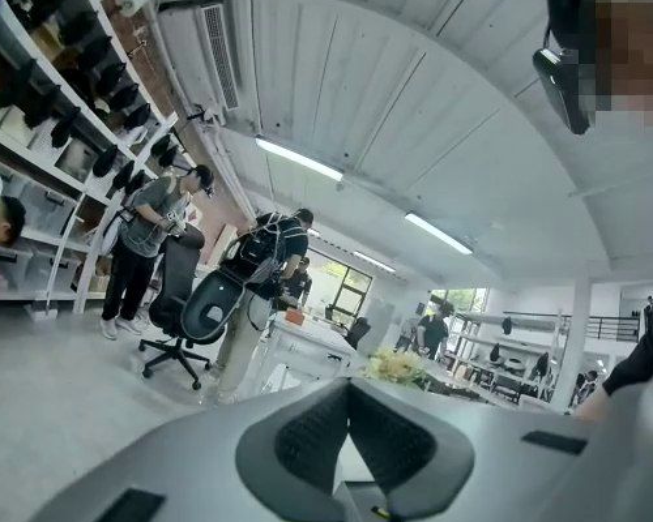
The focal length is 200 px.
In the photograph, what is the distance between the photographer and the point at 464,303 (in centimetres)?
456.0

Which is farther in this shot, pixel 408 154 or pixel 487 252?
pixel 487 252

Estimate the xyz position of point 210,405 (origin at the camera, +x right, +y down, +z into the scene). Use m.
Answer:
(-0.870, 1.028, 1.119)

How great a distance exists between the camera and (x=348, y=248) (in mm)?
5127

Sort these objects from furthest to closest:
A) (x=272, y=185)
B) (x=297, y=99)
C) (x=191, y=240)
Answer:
(x=272, y=185), (x=297, y=99), (x=191, y=240)

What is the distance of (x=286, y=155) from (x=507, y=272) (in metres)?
4.45

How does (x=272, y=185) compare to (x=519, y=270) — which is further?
(x=272, y=185)

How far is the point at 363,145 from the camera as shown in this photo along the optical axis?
7.463ft

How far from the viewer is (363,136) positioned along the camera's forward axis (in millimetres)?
2142

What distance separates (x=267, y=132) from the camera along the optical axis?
2709 mm

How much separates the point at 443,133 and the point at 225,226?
508.0 cm

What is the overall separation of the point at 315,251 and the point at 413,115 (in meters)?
4.04

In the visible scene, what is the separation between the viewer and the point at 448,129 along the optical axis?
1.54 m

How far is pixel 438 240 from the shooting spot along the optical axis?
3.40 meters

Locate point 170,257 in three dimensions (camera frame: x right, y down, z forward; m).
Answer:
(-1.209, -0.047, 1.330)

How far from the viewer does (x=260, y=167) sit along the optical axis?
12.136ft

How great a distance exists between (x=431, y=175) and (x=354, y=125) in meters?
1.11

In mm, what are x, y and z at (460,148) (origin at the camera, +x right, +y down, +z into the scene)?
(1346, -1204, 1642)

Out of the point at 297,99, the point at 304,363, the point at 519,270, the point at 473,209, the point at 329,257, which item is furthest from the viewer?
the point at 329,257

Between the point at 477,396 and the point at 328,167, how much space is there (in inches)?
138.21

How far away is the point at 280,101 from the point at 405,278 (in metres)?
4.69

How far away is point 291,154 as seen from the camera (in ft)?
7.83

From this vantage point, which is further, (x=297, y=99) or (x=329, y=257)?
(x=329, y=257)
